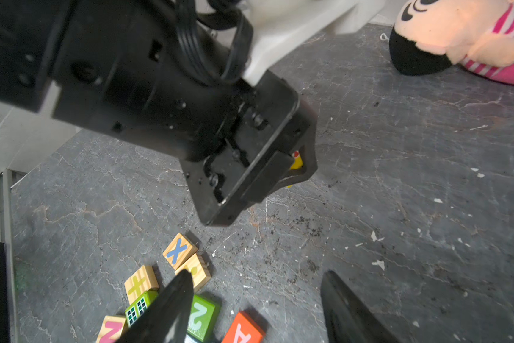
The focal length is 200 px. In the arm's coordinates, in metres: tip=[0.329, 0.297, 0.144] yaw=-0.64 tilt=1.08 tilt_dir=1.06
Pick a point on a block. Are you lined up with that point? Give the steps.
Block: pixel (244, 329)
Where the gripper would land, going straight down: (291, 296)
Error right in the picture ≈ -0.045 m
Error up in the picture ≈ -0.025 m
Picture right, in the arm's axes = (cos(yaw), sin(yaw)) = (cos(-0.64), sin(-0.64)) = (0.802, -0.597)
Picture up, in the arm's axes = (-sin(yaw), cos(yaw)) = (0.597, 0.802)
Move = error right * picture right + error up * picture up = -0.045 * (0.802, -0.597) + (-0.025) * (0.597, 0.802) = (-0.051, 0.007) m
New position = tip + move = (0.329, 0.297) + (-0.051, 0.007) = (0.278, 0.304) m
Length of the move = sqrt((-0.051)^2 + 0.007^2) = 0.051 m
Lined up (within 0.02 m)? 0.051 >= 0.02, so no
